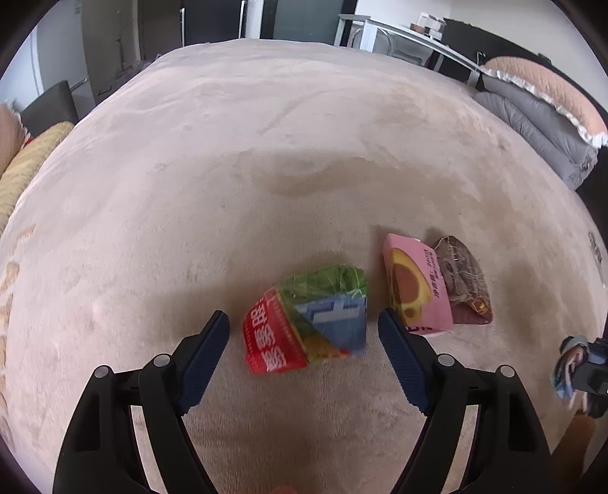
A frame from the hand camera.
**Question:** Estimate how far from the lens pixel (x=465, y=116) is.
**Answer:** About 15.9 in

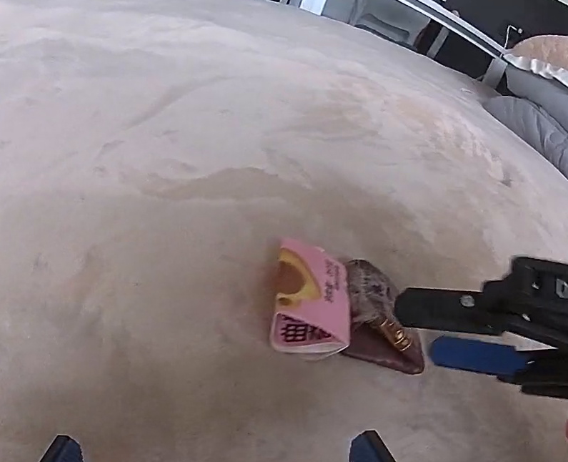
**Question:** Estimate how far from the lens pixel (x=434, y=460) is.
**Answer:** About 7.5 in

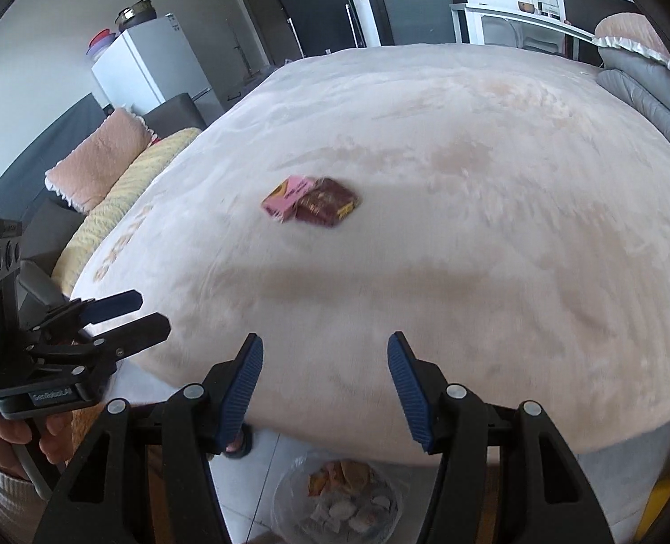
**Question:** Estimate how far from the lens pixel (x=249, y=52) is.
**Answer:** About 93.3 in

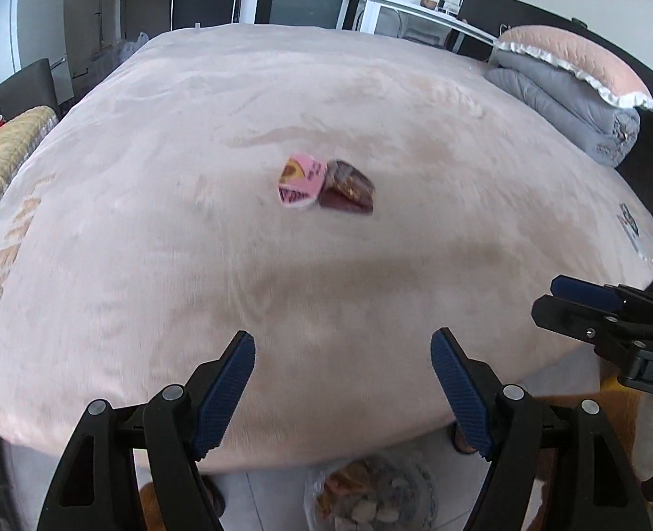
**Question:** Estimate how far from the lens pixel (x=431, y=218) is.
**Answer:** About 11.9 in

